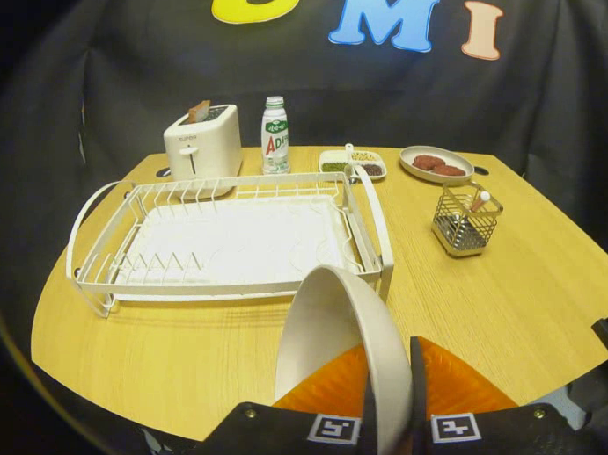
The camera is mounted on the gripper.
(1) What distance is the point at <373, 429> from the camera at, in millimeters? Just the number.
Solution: 63
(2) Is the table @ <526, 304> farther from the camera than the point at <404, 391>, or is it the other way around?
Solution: table @ <526, 304>
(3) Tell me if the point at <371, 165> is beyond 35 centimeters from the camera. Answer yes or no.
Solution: Yes.
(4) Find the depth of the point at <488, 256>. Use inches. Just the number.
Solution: 13.9
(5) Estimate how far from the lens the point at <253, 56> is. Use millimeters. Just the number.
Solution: 727
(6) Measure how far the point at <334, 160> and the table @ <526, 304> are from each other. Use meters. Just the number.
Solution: 0.544
